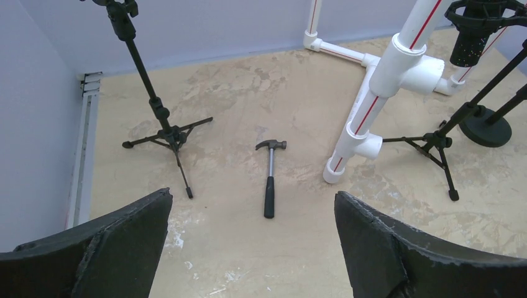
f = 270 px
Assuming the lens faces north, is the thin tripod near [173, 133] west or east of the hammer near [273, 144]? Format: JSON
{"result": "west"}
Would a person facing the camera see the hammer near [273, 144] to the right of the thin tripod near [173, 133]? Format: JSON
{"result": "no"}
